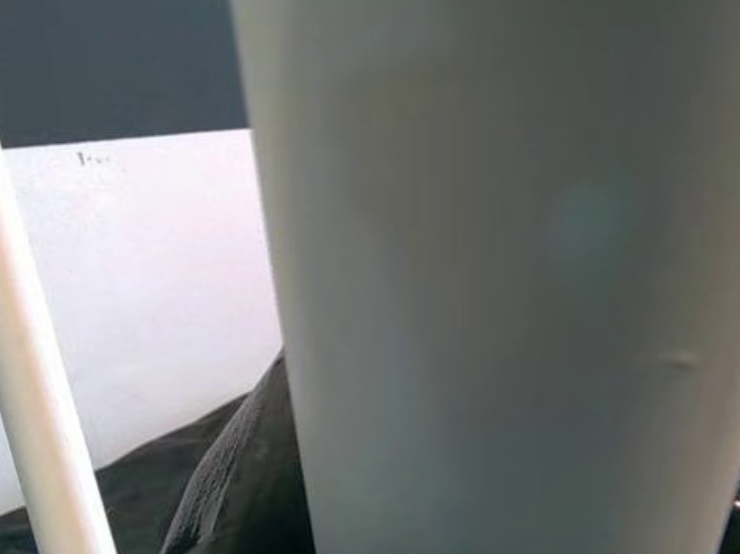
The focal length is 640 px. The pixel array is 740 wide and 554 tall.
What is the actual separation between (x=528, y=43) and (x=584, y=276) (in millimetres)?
18

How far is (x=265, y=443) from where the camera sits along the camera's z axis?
66mm

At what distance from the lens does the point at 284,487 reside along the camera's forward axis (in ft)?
0.201

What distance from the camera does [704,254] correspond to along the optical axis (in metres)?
0.048

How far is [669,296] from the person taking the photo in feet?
0.161

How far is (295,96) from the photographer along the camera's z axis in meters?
0.051

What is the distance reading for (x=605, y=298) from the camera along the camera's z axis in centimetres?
4.9

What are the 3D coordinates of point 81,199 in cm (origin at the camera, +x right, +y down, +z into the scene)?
(-27.2, -7.3, 61.8)

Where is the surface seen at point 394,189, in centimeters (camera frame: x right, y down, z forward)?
(0.2, -0.7, 4.9)

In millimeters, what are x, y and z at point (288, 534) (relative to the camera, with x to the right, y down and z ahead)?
(-8, 24, 59)

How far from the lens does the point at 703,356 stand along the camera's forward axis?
0.170 ft

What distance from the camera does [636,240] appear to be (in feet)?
0.155

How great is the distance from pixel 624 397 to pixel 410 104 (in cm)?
3.0

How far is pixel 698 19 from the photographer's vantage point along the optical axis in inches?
1.63
